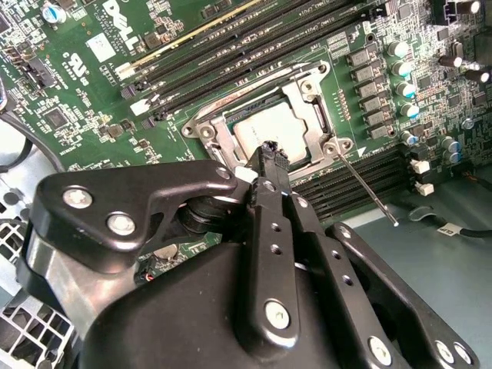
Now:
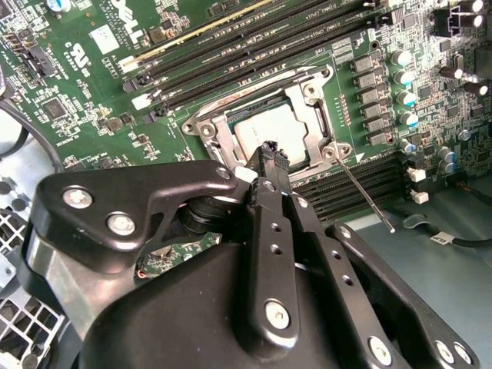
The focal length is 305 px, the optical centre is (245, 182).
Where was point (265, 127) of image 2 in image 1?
[264, 126]
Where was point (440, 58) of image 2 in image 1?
[439, 47]
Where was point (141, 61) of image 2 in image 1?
[137, 67]
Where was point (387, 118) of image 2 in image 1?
[388, 111]
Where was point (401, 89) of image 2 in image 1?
[400, 81]
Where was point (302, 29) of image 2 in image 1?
[296, 26]
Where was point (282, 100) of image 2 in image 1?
[280, 98]
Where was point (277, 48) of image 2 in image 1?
[272, 47]
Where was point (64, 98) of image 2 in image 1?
[64, 107]
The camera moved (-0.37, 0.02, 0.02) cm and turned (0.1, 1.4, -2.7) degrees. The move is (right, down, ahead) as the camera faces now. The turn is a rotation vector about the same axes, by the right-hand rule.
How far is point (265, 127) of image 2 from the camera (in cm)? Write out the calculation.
In image 1: (264, 126)
Lens distortion: small
Without the rotation = (264, 126) rotated by (-0.1, -1.4, 2.7) degrees = (259, 127)
Parallax in x = 259 - 265 = -6 px, too small to triangulate
Depth by eye ≈ 19.7 cm
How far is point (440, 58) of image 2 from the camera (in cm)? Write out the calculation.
In image 1: (439, 47)
Lens distortion: small
Without the rotation = (439, 47) rotated by (-0.1, -1.4, 2.7) degrees = (435, 59)
Parallax in x = 435 - 440 = -5 px, too small to triangulate
Depth by eye ≈ 18.7 cm
